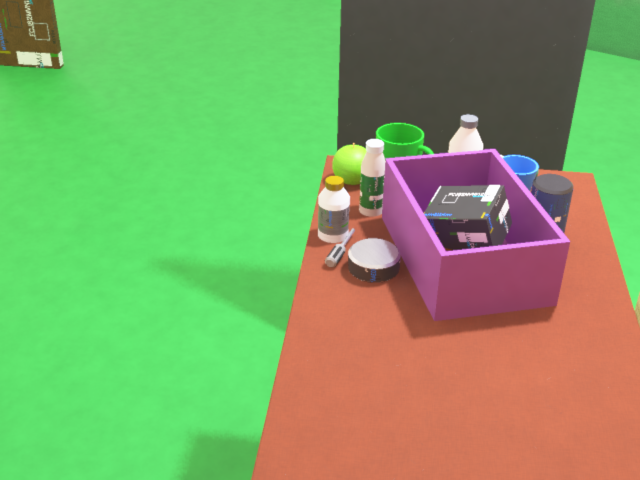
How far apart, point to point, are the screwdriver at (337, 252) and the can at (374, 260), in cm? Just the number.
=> 7
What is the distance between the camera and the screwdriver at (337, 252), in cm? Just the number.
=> 142
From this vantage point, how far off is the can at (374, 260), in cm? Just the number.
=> 138
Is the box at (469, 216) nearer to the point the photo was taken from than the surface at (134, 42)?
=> Yes.
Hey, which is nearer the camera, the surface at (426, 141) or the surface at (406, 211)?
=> surface at (406, 211)
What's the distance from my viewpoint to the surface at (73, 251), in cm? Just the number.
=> 292
